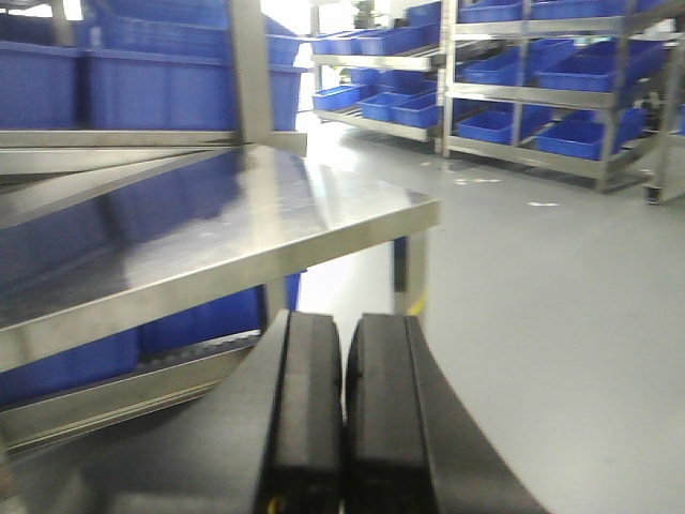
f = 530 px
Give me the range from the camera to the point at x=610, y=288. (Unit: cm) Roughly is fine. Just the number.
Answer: 196
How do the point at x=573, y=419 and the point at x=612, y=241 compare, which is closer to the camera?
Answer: point at x=573, y=419
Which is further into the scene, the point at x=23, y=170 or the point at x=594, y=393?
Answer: point at x=594, y=393
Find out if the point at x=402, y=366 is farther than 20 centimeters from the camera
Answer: nope
